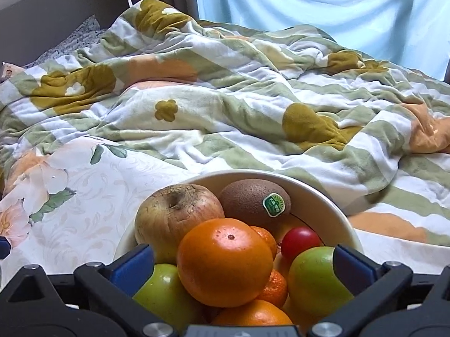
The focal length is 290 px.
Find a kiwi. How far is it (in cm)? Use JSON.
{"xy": [253, 197], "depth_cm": 23.3}
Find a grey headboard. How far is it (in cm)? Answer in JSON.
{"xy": [26, 31], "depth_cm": 86.9}
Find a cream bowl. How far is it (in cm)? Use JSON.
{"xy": [330, 208], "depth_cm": 23.6}
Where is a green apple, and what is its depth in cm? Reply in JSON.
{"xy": [164, 297], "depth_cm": 16.6}
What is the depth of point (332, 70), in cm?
88.9
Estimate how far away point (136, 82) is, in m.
0.818
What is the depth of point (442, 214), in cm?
45.4
